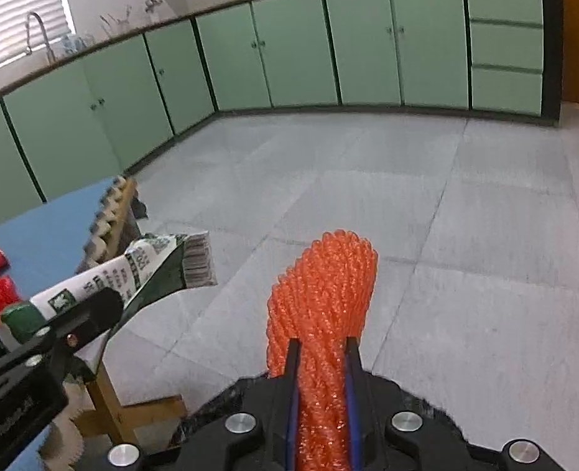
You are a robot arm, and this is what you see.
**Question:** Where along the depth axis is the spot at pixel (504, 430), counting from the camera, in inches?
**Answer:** Roughly 21.8 in.

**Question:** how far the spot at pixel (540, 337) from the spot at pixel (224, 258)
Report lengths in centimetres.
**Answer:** ~91.4 cm

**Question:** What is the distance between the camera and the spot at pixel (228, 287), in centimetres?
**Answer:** It's about 106.5 cm away.

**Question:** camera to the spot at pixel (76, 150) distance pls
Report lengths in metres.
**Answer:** Somewhere near 1.665 m.

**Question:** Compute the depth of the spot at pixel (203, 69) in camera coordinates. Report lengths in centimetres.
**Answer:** Estimated at 233.4 cm.

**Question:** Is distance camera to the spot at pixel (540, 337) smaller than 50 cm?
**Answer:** nope

